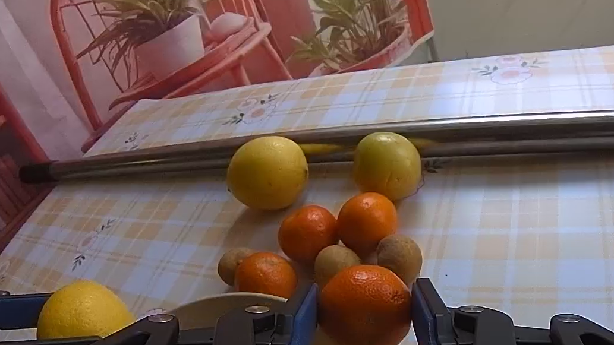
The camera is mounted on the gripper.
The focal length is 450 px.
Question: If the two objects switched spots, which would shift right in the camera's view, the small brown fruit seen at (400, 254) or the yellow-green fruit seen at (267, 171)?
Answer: the yellow-green fruit

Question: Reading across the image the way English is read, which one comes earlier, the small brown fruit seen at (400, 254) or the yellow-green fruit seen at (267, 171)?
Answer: the yellow-green fruit

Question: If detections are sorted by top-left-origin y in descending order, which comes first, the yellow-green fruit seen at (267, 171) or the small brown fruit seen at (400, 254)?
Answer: the small brown fruit

